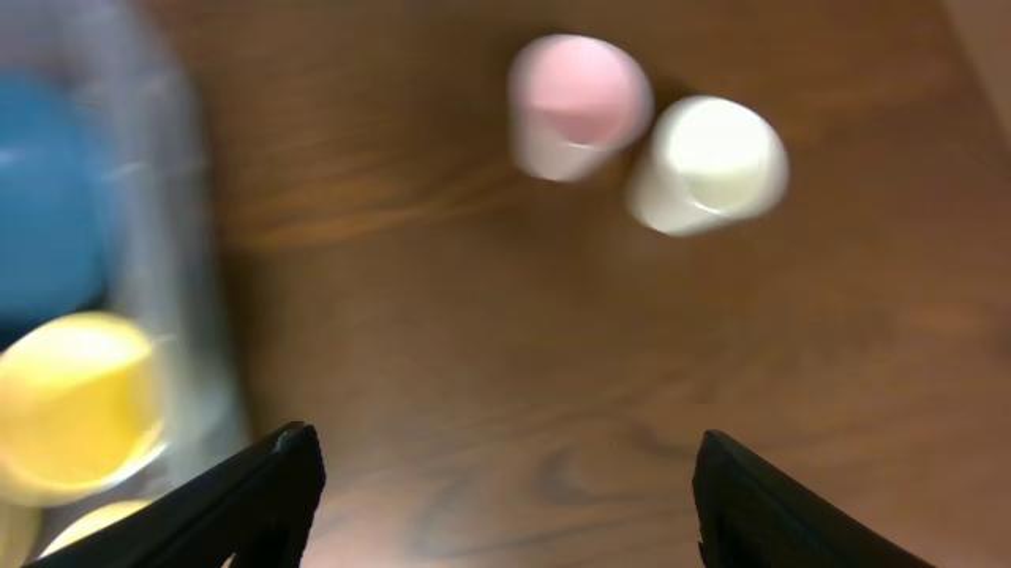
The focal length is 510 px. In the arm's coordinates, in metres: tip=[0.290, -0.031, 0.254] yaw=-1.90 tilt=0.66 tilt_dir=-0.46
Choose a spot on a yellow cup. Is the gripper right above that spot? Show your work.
Yellow cup: at (79, 396)
Going straight down, the gripper lands at: (463, 420)
Offset right in the picture ≈ -0.180 m
Offset up in the picture ≈ 0.014 m
Picture right, in the arm's axes = (cos(yaw), sin(yaw)) = (cos(-1.90), sin(-1.90)) = (-0.323, -0.946)
Picture up, in the arm's axes = (-sin(yaw), cos(yaw)) = (0.946, -0.323)
Move = offset right * picture right + offset up * picture up = -0.180 * (-0.323, -0.946) + 0.014 * (0.946, -0.323) = (0.071, 0.166) m
New position = tip + move = (0.290, -0.031) + (0.071, 0.166) = (0.361, 0.135) m
Distance to move = sqrt(0.071^2 + 0.166^2) = 0.181 m
Lined up (within 0.02 m)? 0.181 >= 0.02, so no
